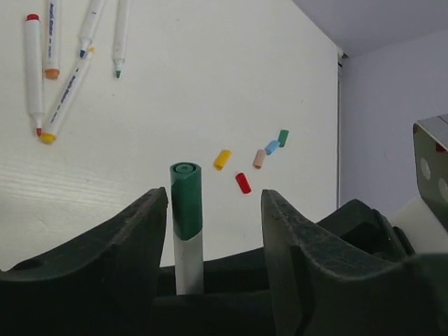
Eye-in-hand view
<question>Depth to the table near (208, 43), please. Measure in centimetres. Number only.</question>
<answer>49.8</answer>
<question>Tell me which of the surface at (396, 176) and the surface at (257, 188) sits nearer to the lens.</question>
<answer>surface at (257, 188)</answer>
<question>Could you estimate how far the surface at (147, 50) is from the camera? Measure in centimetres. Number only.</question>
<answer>42.0</answer>
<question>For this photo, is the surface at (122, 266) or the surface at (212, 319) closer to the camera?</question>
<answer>surface at (122, 266)</answer>
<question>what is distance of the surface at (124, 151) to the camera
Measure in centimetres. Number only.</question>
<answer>38.7</answer>
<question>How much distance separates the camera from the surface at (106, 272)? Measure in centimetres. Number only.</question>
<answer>7.8</answer>
